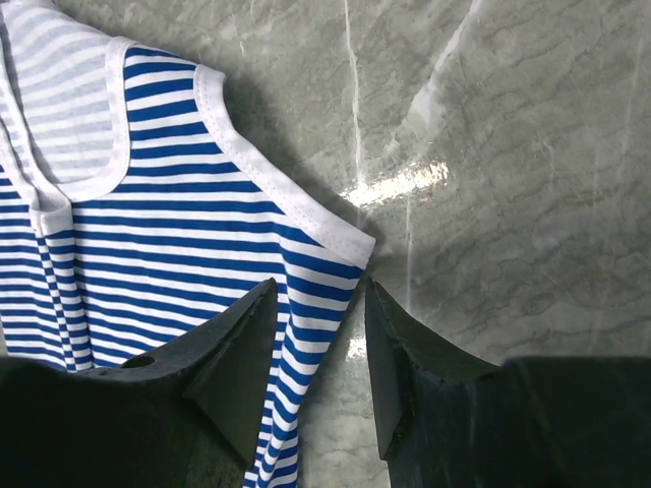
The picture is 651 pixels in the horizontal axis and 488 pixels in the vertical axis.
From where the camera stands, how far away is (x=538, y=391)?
32mm

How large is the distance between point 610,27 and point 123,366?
15.2cm

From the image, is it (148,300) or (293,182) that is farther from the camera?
(148,300)

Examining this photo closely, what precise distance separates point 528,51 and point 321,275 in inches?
4.12

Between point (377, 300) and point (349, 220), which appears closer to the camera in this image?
point (377, 300)

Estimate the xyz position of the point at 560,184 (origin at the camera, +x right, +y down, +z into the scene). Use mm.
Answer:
(73, -18, 127)

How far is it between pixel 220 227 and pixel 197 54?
8.1 centimetres

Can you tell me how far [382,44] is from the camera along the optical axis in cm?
14.5

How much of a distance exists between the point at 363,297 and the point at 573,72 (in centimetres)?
10.7

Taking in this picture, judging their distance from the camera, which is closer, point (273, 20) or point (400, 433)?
point (400, 433)

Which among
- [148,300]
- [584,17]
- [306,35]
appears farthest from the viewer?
[148,300]

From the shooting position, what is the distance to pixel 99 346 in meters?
0.261

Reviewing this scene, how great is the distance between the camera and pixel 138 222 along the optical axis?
219 mm

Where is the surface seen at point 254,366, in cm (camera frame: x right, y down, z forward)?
(-2.2, 3.5, 11.1)

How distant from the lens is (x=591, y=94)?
0.119 m

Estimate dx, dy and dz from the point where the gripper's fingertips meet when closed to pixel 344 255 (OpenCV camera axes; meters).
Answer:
(0.010, -0.013, 0.007)

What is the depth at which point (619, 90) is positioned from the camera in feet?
0.380

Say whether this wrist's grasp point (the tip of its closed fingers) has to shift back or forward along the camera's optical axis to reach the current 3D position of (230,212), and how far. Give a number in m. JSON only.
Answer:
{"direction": "forward", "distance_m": 0.037}

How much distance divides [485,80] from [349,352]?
0.119 meters

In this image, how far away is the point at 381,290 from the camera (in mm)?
132

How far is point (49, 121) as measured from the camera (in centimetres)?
24.5

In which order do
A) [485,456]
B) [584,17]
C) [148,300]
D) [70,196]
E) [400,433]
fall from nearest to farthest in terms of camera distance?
[485,456] < [400,433] < [584,17] < [148,300] < [70,196]

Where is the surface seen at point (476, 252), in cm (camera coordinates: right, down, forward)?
(5.1, 0.4, 14.3)

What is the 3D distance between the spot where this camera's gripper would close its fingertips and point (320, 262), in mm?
14

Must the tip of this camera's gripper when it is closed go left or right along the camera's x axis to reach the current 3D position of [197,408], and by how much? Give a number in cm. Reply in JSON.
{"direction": "left", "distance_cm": 1.8}

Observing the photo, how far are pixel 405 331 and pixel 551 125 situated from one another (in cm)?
8.3

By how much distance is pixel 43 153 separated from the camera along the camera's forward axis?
0.254m
